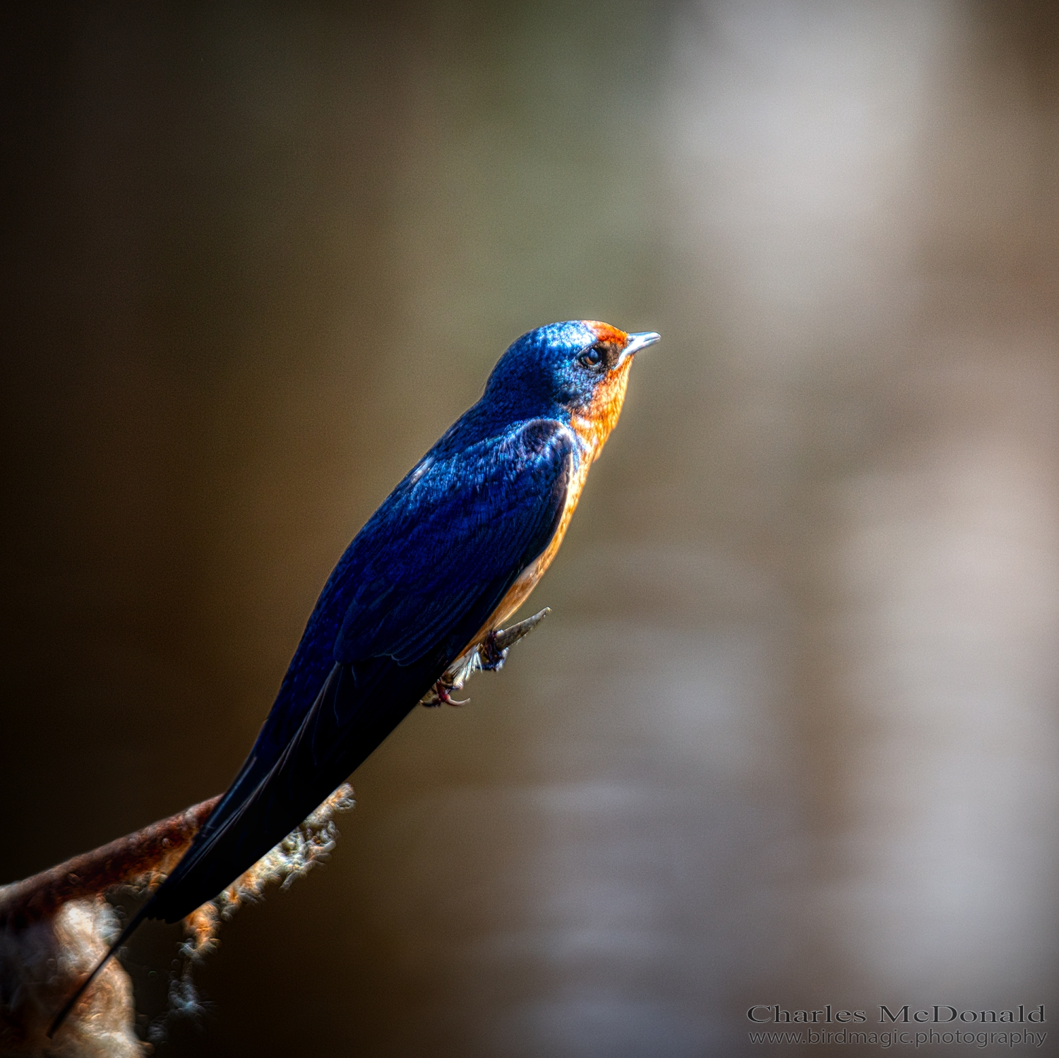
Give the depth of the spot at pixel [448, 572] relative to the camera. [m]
0.274 meters from the camera.
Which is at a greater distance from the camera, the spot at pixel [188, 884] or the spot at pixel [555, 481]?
Looks like the spot at pixel [555, 481].
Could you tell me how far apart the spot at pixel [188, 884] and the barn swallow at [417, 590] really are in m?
The distance is about 0.066 meters.
